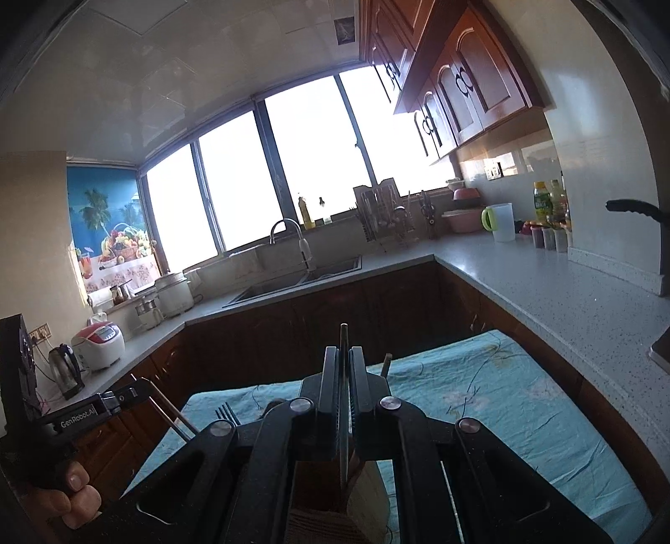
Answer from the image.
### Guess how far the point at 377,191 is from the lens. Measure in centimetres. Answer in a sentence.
The point at 377,191 has a depth from the camera of 141.1 centimetres.

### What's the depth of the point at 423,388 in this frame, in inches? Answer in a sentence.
The z-distance from the camera to the point at 423,388 is 16.1 inches.

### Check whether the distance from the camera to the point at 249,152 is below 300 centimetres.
yep

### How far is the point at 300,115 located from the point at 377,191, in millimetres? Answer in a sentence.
A straight line from the point at 300,115 to the point at 377,191 would be 955 millimetres long.

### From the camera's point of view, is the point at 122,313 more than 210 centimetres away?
nope

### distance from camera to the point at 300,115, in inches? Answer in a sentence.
The point at 300,115 has a depth from the camera of 65.0 inches.

